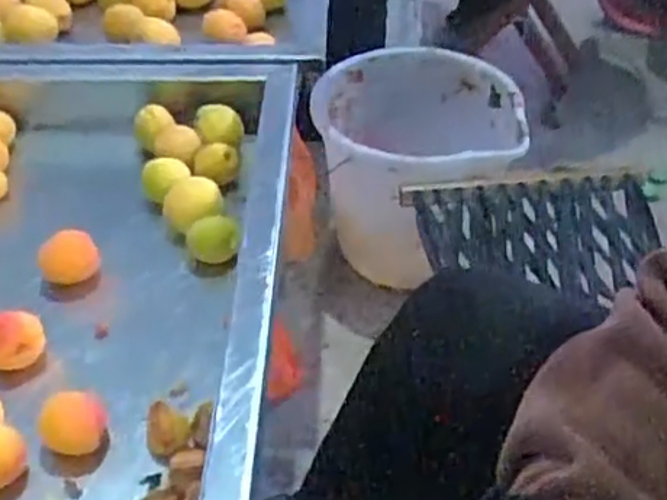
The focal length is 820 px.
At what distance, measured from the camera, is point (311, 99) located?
3.482 ft

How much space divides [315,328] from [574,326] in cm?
37.4

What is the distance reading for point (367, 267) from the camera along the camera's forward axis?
1160 millimetres

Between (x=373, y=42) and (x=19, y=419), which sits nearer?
(x=19, y=419)

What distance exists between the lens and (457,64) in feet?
3.620

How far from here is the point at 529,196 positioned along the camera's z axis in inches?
34.88

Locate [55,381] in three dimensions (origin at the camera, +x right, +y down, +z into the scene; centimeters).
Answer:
(-18.1, 8.6, 55.0)

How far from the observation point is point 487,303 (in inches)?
31.37

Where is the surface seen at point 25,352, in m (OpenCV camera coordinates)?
(-0.202, 0.068, 0.553)

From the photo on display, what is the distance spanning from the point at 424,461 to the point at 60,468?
1.304ft

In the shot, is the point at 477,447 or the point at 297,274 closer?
the point at 477,447

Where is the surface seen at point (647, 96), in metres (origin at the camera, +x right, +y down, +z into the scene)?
(0.533, -0.261, 1.372)

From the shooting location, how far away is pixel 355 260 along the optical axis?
1.173 meters

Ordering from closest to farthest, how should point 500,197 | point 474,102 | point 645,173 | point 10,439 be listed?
1. point 10,439
2. point 500,197
3. point 474,102
4. point 645,173

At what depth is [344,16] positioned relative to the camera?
126.3 cm

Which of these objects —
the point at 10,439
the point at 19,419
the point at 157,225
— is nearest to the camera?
the point at 10,439

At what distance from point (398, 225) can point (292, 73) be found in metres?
0.359

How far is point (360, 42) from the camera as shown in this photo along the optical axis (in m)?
1.341

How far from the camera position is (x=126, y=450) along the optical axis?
529 millimetres

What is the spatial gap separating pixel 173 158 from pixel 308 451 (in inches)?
17.49

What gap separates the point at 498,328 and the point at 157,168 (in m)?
0.356

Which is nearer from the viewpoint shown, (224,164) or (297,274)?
(224,164)

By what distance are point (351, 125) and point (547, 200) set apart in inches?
11.99
